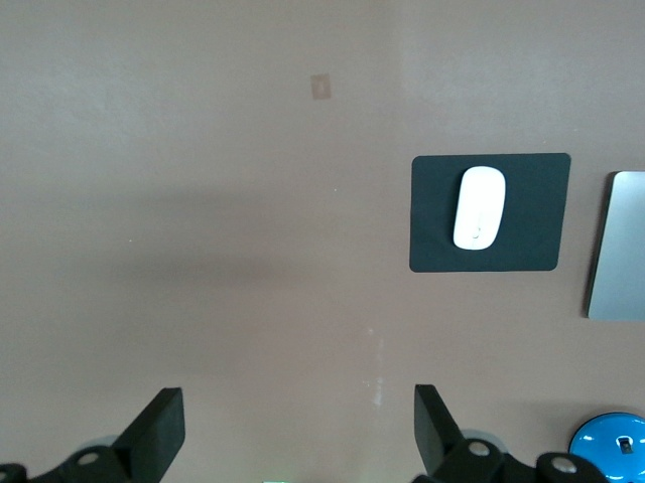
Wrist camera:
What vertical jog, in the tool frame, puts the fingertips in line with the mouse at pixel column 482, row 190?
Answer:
104mm up
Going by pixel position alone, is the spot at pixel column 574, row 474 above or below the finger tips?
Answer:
below
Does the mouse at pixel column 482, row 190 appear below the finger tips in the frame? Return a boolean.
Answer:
false
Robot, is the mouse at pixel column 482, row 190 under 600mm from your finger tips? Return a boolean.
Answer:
true
